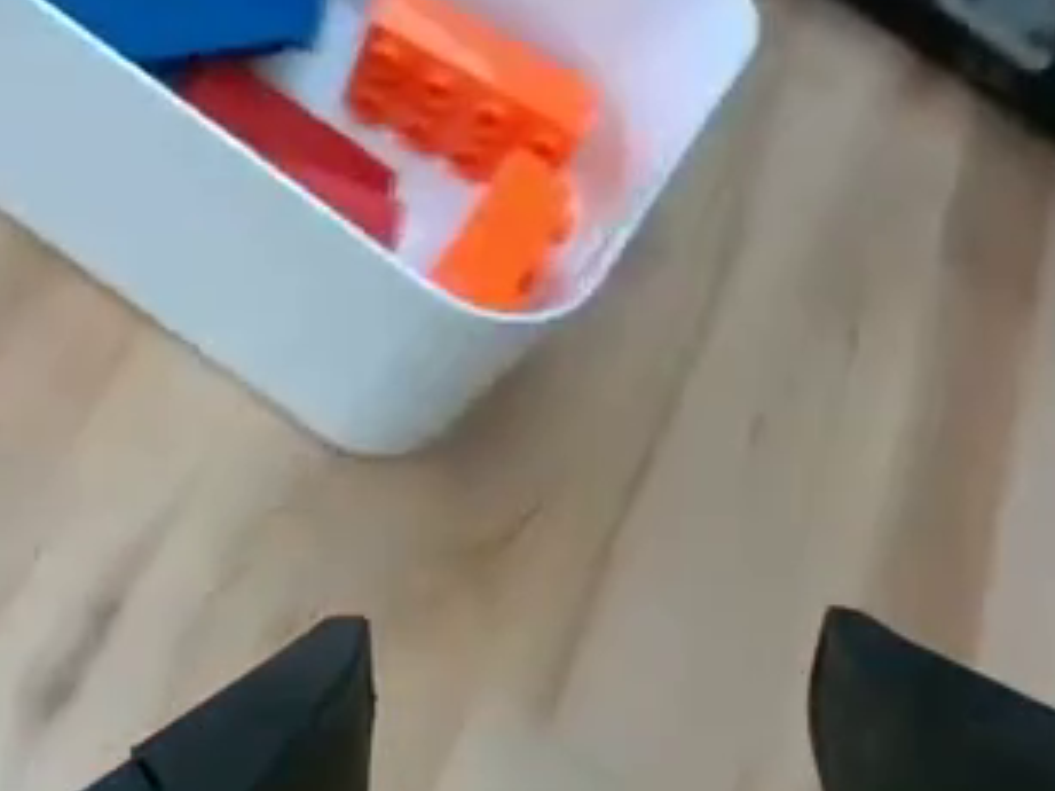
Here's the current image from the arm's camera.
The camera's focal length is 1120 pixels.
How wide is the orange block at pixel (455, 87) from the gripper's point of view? ~3.6 centimeters
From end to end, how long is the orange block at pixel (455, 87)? ~6.2 centimeters
